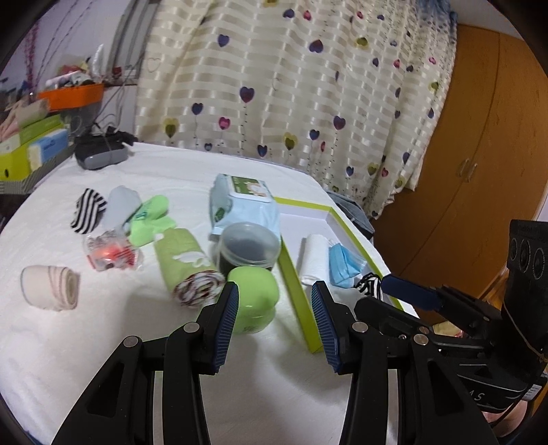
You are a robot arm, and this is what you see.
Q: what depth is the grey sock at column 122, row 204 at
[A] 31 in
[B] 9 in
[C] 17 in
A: [B]
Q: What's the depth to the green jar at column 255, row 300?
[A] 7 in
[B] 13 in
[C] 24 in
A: [A]
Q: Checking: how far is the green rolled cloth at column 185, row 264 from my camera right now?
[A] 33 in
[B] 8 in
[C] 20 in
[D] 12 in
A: [B]
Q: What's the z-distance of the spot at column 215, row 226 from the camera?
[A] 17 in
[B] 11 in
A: [B]
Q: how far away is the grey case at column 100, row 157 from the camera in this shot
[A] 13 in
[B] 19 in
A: [A]
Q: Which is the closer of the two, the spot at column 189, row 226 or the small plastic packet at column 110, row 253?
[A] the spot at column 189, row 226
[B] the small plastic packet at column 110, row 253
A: [B]
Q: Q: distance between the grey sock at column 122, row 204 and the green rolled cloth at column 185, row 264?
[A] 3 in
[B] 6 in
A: [B]
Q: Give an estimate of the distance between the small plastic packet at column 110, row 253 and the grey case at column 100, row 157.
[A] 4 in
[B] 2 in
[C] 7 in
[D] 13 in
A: [D]
